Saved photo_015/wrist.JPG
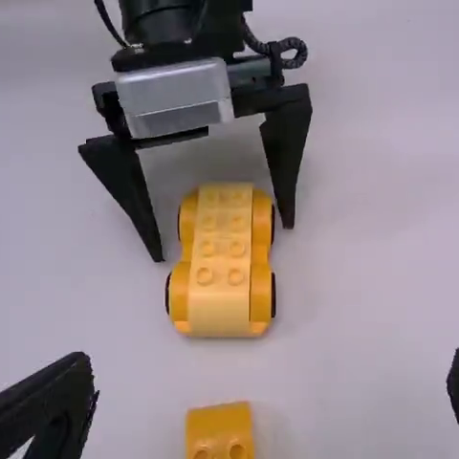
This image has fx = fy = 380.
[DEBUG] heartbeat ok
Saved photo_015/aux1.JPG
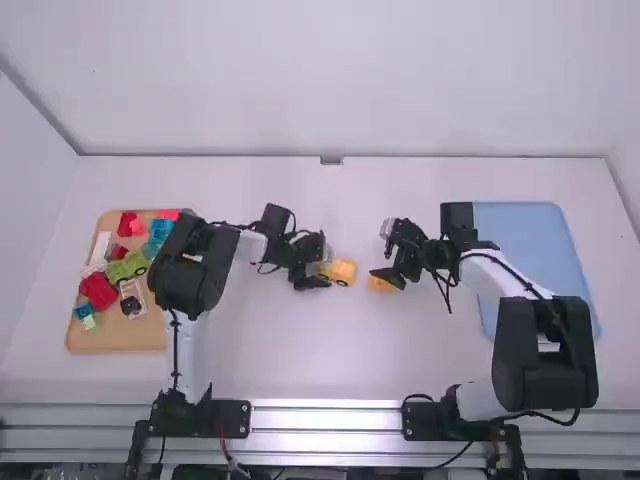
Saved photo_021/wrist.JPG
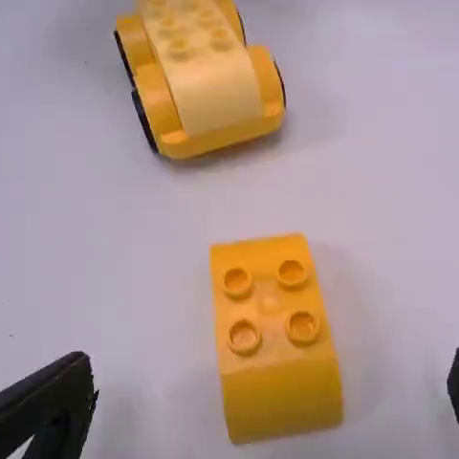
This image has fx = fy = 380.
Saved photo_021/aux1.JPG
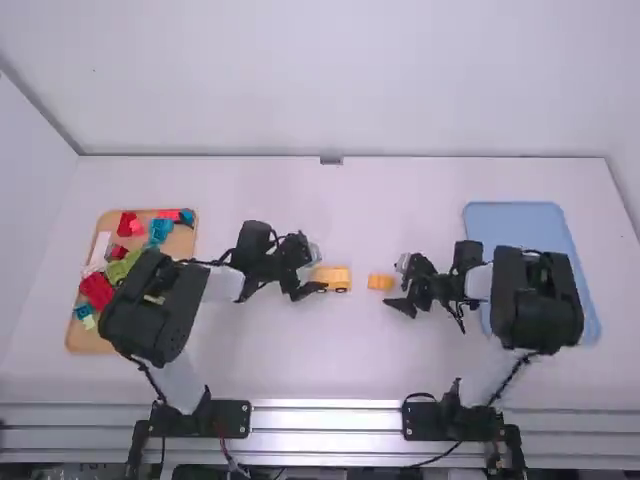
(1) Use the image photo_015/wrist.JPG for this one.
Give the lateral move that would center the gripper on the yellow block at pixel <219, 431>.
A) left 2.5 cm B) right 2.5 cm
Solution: A)
